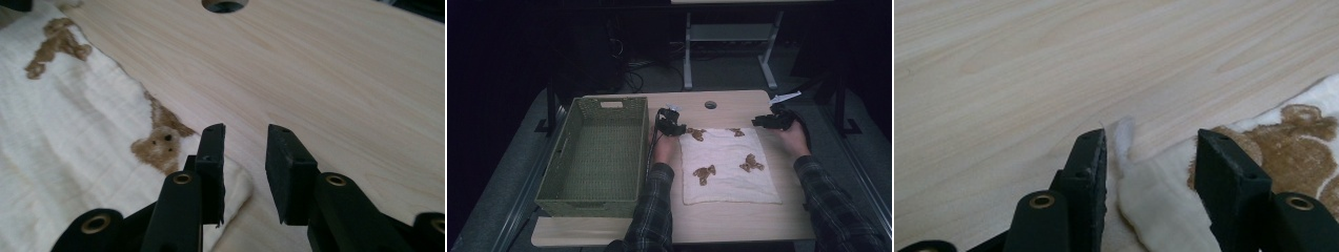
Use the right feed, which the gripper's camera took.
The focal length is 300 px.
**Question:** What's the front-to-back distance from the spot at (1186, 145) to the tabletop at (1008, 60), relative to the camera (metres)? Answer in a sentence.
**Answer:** In this image, the tabletop at (1008, 60) is behind the spot at (1186, 145) by roughly 0.026 m.

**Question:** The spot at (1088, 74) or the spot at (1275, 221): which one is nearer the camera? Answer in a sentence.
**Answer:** Looking at the spot at (1088, 74) and the spot at (1275, 221), what sits nearer the lens is the spot at (1275, 221).

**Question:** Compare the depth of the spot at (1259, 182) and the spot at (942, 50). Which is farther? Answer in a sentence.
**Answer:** In this photo, of the spot at (1259, 182) and the spot at (942, 50), the more distant one is the spot at (942, 50).

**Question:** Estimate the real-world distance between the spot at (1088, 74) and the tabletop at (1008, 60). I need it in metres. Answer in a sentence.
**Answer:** Going straight from the spot at (1088, 74) to the tabletop at (1008, 60) covers 0.045 m.

